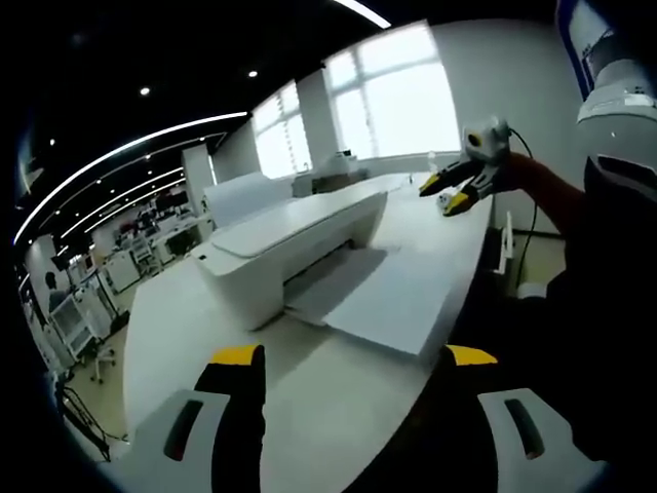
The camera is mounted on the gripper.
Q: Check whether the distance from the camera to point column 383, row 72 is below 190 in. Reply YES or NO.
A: YES
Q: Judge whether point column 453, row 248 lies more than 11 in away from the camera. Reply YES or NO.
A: YES
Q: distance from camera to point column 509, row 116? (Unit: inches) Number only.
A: 58.3
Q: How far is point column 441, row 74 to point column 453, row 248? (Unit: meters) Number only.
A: 2.471
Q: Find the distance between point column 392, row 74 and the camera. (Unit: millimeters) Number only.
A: 2028
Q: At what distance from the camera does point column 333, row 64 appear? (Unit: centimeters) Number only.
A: 236.0
